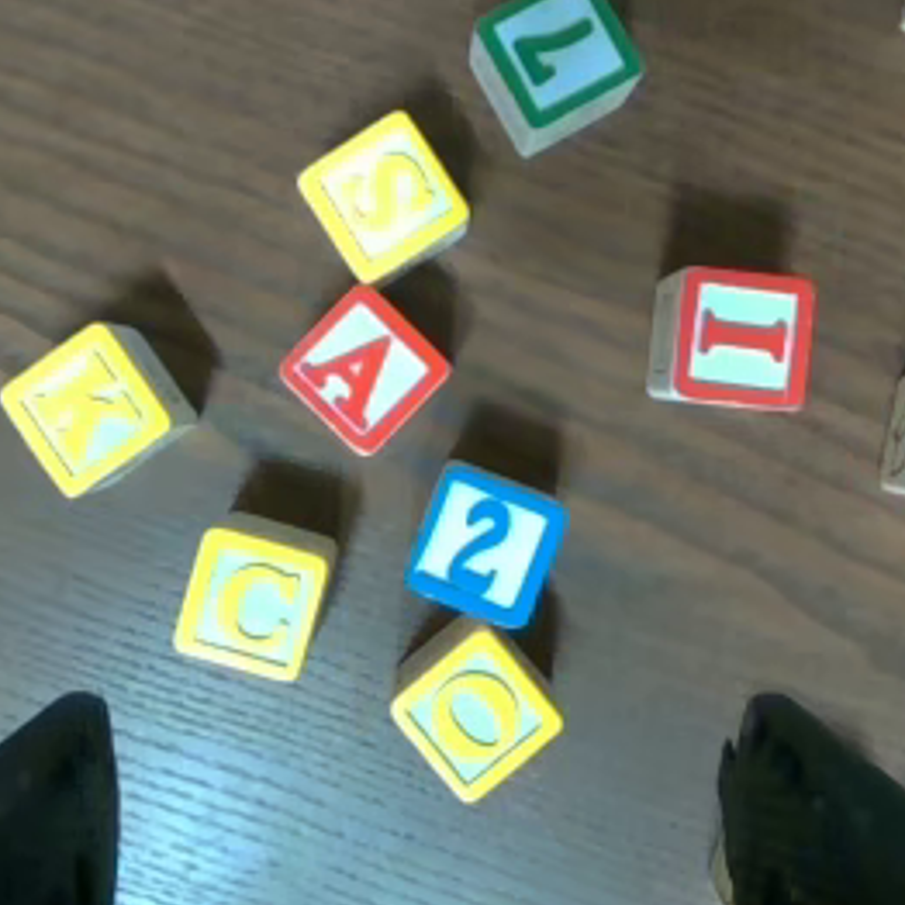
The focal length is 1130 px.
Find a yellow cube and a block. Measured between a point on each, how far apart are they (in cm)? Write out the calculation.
Yellow cube: pixel (378, 188), depth: about 25.7 cm
Block: pixel (554, 56), depth: about 25.7 cm
Gap in the image plane: about 5.0 cm
Depth gap = 25.7 - 25.7 = 0.0 cm
Total distance = sqrt(gap in the image plane^2 + depth gap^2) = sqrt(5.0^2 + 0.0^2) = 5.0 cm
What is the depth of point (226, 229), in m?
0.287
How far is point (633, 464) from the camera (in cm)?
28.4
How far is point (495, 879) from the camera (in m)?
0.283
